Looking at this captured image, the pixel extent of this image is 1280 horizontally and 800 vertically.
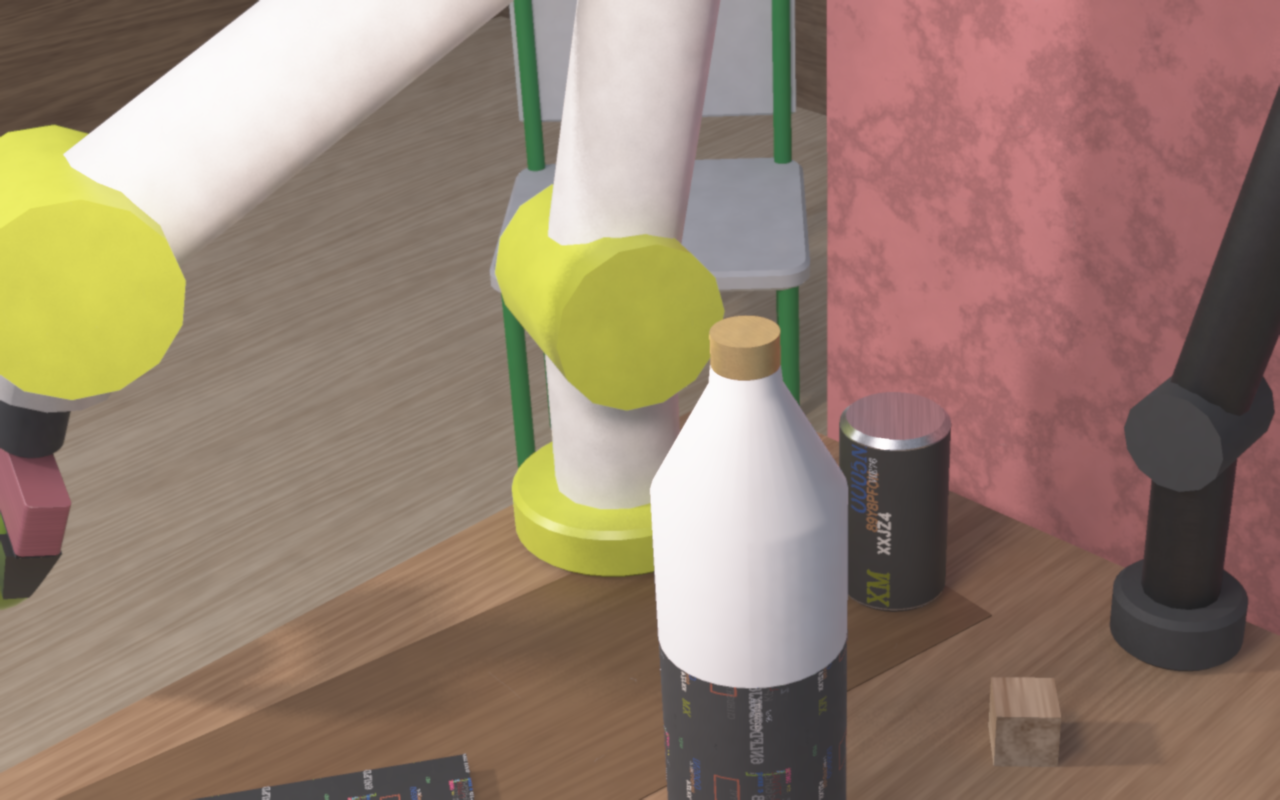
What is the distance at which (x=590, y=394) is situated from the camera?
1.100 metres

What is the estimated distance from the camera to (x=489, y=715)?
1050 millimetres

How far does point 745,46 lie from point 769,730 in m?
2.003

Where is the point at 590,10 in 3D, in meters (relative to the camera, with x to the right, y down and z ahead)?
(-0.028, -0.223, 1.043)

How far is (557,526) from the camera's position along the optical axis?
3.803 ft

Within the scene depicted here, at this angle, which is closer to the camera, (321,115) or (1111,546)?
(321,115)

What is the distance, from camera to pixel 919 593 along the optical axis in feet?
3.638

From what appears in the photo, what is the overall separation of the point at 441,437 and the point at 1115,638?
80.61 inches

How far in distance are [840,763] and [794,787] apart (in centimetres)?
3.2

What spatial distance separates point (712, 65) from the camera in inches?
107.31

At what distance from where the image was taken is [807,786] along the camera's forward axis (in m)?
0.849

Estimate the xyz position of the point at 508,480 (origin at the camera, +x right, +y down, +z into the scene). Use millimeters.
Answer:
(-209, 128, 2897)

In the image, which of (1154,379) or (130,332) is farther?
(1154,379)

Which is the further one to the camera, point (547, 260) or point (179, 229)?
point (547, 260)

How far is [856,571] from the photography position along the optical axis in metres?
1.111

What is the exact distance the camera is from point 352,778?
990 millimetres

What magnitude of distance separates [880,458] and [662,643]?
0.269 m
